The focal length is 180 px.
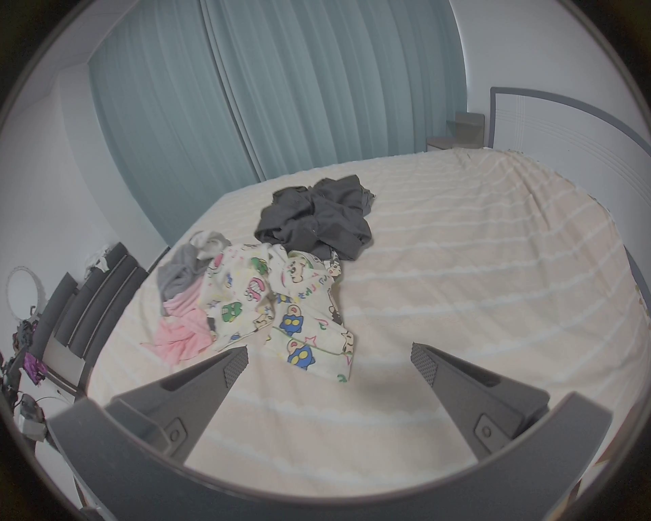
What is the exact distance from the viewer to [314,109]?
960 millimetres

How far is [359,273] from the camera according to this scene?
339 mm

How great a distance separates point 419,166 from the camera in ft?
2.35

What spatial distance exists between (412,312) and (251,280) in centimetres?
29.2

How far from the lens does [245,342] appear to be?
0.28m

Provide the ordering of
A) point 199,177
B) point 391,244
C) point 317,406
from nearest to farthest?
point 317,406, point 391,244, point 199,177

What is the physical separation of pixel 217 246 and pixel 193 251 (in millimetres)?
60

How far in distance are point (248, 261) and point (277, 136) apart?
119.8cm

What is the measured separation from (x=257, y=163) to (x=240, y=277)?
123.5 centimetres

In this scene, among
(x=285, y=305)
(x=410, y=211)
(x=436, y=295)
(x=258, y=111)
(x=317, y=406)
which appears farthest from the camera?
(x=258, y=111)

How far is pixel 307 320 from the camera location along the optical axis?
28.9 centimetres

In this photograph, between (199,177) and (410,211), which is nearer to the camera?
(410,211)

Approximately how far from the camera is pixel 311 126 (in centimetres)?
104.1

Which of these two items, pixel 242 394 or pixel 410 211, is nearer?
pixel 242 394

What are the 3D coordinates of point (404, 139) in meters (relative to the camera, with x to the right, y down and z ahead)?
(0.600, -0.910, 1.090)

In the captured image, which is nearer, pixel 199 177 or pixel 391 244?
pixel 391 244

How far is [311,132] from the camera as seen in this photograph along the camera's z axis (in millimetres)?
1069

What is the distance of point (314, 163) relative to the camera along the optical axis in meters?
1.23

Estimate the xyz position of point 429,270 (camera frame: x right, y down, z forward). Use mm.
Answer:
(197, 18, 299)

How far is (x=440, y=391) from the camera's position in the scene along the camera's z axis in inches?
2.37

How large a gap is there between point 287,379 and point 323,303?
0.414 feet

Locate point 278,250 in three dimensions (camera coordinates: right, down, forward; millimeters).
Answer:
(-85, -19, 317)

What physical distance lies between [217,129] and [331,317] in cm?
155.0
